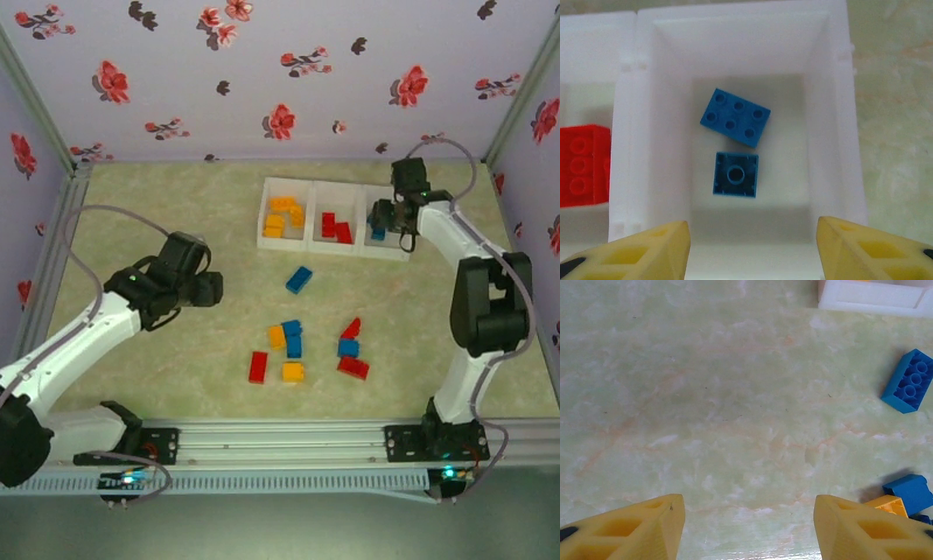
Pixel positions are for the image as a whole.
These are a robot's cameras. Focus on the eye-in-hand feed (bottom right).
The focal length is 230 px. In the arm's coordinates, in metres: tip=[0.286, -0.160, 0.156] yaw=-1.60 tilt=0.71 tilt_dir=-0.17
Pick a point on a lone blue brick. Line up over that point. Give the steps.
Lone blue brick: at (909, 381)
Where the gripper would land: (733, 475)
Gap right in the image ≈ 0.187 m
Gap up in the image ≈ 0.102 m
Image right, in the arm's axes = (cos(yaw), sin(yaw)) = (cos(-1.60), sin(-1.60)) = (-0.029, -1.000)
Image up, in the arm's axes = (-sin(yaw), cos(yaw)) = (1.000, -0.029)
Move = gap right × image right + gap up × image up = 0.187 × (-0.029, -1.000) + 0.102 × (1.000, -0.029) = (0.097, -0.190) m
Goal = tip + move = (0.286, -0.160) + (0.097, -0.190) = (0.383, -0.350) m
Length of the move = √(0.097² + (-0.190)²) = 0.213 m
Lined up already (within 0.02 m)? 0.213 ≥ 0.02, so no
